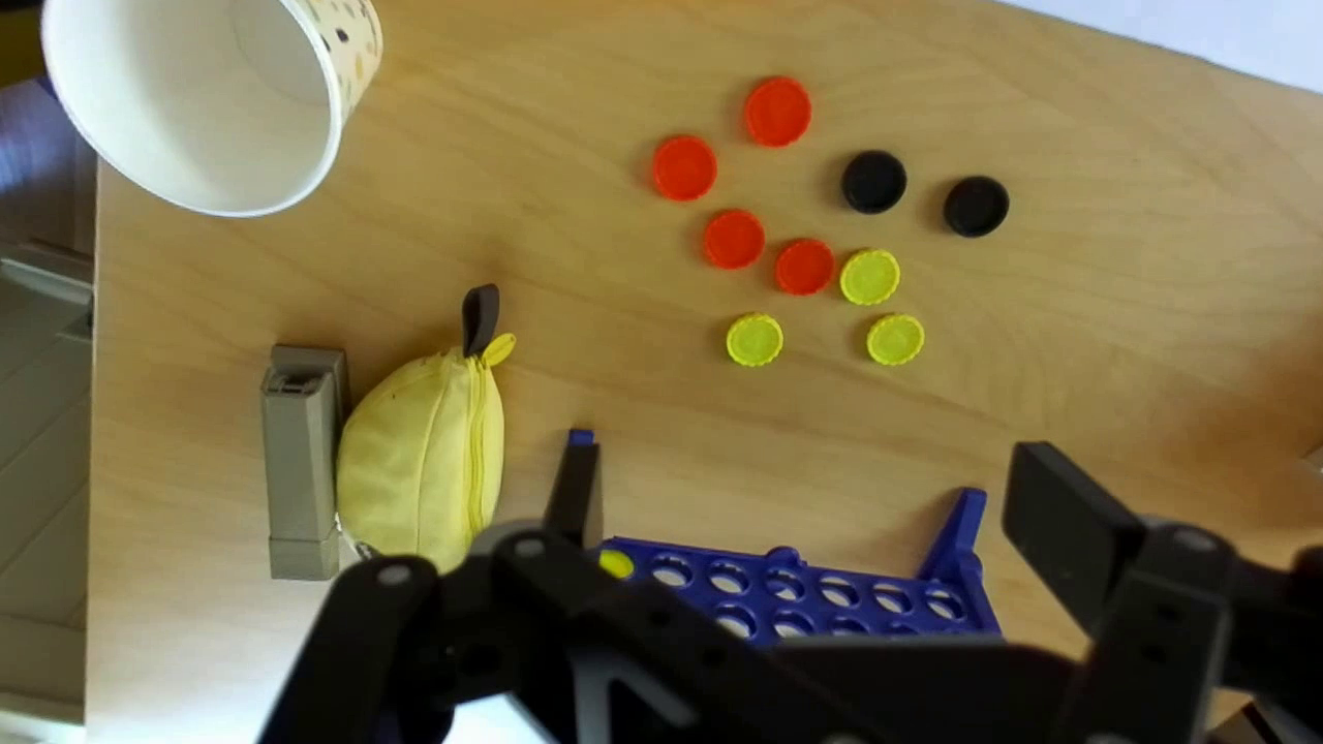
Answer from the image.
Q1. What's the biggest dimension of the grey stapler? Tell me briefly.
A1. Maybe 13.5cm.

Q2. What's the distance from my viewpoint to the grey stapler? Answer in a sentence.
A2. That's 42.0cm.

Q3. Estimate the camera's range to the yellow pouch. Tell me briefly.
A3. Roughly 41.6cm.

